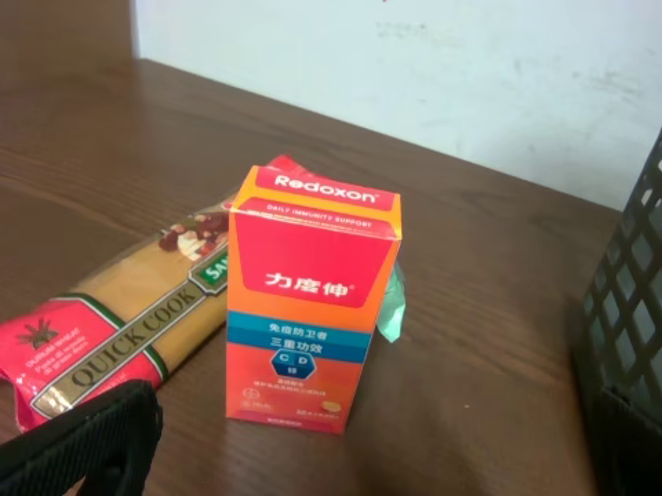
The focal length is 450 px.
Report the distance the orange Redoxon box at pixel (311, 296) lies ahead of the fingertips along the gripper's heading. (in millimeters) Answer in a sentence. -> Only counting the approach direction, the orange Redoxon box at pixel (311, 296) is forward of the fingertip plane by 96 millimeters.
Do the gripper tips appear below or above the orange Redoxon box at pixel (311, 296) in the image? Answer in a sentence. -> The gripper tips appear below the orange Redoxon box at pixel (311, 296) in the image.
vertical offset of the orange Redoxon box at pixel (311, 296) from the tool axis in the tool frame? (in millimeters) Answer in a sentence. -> The gripper's vertical error to the orange Redoxon box at pixel (311, 296), expressed in its own frame, is 33 millimeters down.
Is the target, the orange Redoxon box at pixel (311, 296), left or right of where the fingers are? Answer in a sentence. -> To line up with the orange Redoxon box at pixel (311, 296), the gripper must shift left.
